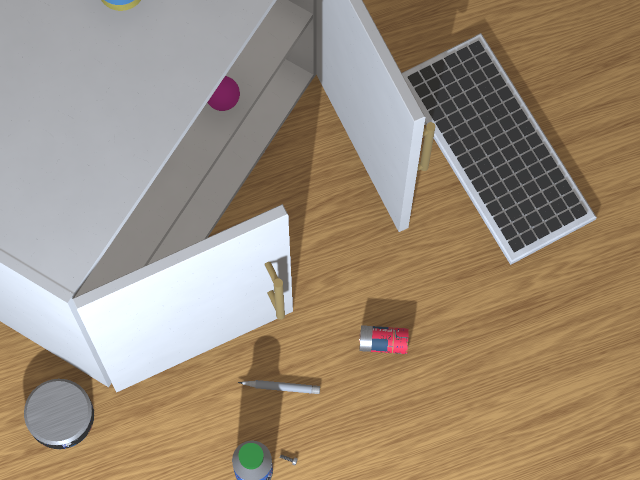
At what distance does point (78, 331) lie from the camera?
2007mm

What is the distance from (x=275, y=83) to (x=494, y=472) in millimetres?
595

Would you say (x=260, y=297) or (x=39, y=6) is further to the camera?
(x=260, y=297)

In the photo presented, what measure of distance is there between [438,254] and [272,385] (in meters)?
0.280

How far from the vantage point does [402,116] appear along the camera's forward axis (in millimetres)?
1994

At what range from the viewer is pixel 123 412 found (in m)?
2.246

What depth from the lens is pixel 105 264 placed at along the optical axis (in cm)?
209.7

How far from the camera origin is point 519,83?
2.387 m

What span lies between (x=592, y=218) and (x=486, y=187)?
0.144 metres

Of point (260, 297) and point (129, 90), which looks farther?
point (260, 297)

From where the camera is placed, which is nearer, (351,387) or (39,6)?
(39,6)

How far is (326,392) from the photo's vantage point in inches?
88.77

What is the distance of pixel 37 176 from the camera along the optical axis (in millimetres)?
1929

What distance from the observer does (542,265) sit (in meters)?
2.308

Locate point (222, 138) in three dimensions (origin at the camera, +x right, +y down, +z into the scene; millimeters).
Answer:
(-119, -123, 2146)

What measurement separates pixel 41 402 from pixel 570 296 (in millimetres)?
692

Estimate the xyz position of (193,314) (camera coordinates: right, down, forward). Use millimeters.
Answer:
(-150, 88, 2094)
